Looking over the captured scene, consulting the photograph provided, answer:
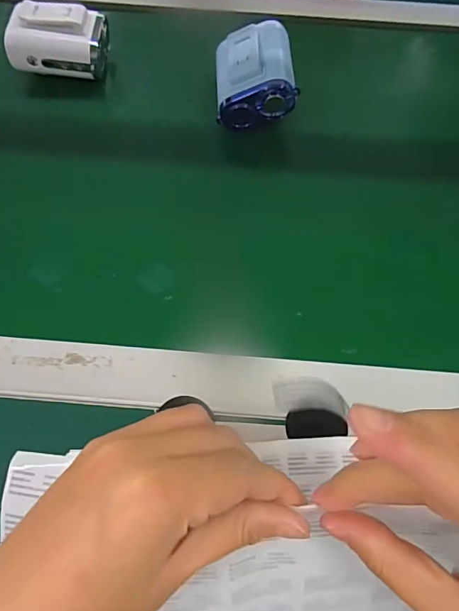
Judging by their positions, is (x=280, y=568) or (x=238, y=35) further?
(x=238, y=35)

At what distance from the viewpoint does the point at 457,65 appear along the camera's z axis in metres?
0.947

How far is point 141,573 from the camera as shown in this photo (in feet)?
0.446

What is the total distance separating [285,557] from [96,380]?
0.162m

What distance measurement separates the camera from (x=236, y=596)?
19.6 cm

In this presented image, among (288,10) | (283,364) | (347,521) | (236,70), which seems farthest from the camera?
(288,10)

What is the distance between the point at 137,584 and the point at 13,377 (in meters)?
0.203

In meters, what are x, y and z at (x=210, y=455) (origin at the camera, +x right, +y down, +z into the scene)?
(-0.006, 0.050, 0.151)

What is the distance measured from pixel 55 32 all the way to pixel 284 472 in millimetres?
441

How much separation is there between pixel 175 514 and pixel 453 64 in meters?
1.103

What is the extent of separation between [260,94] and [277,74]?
21 mm

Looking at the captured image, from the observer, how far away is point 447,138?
103.0 centimetres

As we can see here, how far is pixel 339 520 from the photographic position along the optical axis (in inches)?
6.33

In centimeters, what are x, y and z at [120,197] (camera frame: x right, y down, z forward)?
(-17.4, -17.2, 73.1)

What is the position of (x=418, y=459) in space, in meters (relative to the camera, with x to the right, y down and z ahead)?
(0.046, 0.038, 0.110)

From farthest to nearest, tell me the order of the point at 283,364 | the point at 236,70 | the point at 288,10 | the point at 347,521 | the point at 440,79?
the point at 440,79, the point at 288,10, the point at 236,70, the point at 283,364, the point at 347,521

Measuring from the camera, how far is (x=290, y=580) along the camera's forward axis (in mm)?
197

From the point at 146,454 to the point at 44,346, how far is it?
191mm

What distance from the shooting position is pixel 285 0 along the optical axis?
0.547m

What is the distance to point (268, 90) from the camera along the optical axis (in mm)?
390

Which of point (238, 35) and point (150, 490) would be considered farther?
point (238, 35)

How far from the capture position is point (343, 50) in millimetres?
1078
